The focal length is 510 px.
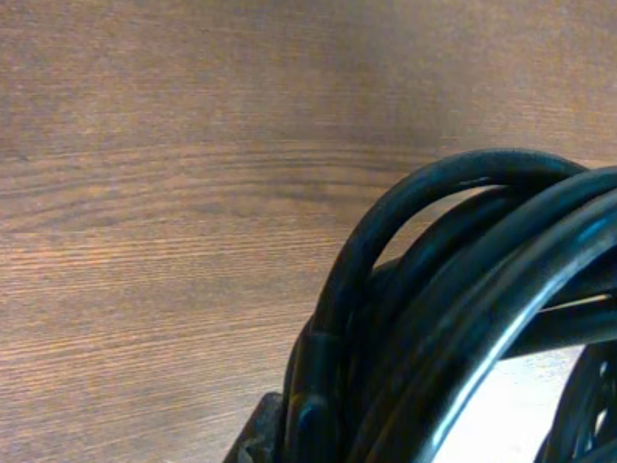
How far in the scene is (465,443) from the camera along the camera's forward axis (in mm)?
342

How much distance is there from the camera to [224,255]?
11.28 inches

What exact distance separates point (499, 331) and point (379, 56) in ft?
0.975

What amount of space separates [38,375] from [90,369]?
23mm

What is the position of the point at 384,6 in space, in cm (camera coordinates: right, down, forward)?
(5.2, -15.1, 33.9)

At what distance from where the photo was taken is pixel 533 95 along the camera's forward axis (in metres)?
0.388

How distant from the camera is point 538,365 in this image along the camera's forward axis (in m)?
0.373

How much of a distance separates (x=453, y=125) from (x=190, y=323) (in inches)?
8.78

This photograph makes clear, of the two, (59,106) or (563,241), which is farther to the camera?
(59,106)

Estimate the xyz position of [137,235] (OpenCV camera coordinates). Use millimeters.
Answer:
(-89, 2, 270)

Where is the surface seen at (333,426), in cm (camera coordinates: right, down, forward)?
(0.4, 3.0, 7.6)

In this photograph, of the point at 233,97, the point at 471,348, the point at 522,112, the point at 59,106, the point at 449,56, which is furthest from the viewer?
the point at 522,112

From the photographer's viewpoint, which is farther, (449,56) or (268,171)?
(449,56)

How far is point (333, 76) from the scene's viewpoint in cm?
32.0

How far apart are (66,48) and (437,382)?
26.6cm

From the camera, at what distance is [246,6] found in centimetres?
30.1

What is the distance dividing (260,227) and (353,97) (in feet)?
0.347

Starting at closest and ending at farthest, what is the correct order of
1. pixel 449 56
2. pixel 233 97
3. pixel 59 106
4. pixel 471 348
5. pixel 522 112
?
pixel 471 348, pixel 59 106, pixel 233 97, pixel 449 56, pixel 522 112

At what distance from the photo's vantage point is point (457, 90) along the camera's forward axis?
1.177 feet

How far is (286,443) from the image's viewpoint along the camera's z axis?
0.075 meters

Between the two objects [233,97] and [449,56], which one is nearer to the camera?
[233,97]

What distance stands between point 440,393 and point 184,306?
0.227m

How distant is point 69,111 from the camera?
262 millimetres
